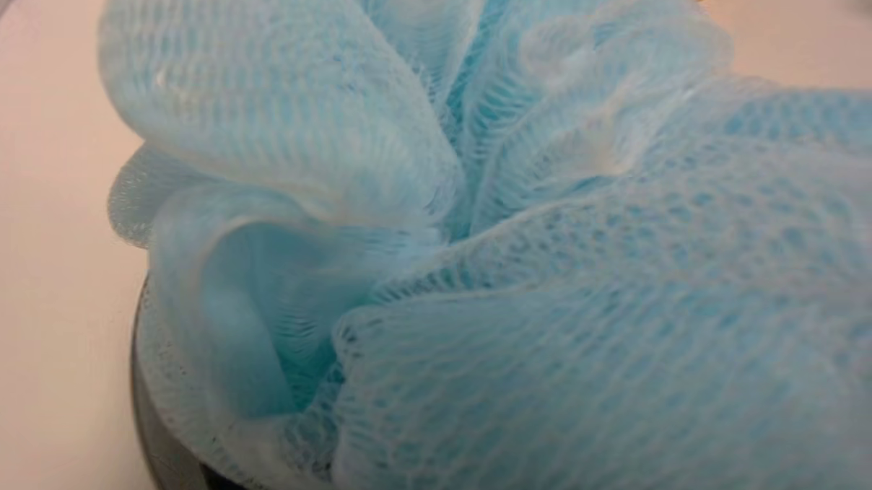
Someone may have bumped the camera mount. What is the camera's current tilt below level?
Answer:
72°
